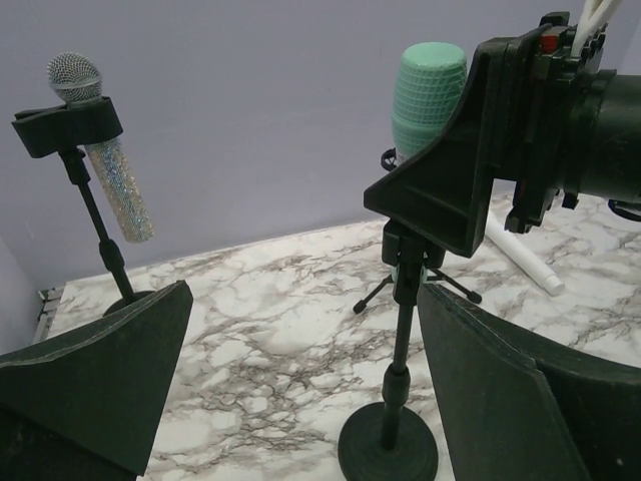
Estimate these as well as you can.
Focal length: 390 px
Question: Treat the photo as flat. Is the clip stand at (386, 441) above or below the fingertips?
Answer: Below

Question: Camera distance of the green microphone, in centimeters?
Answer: 22

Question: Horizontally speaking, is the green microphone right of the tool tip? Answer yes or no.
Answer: Yes

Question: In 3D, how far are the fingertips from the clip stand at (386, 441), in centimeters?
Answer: 33

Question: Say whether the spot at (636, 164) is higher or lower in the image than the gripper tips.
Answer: Higher

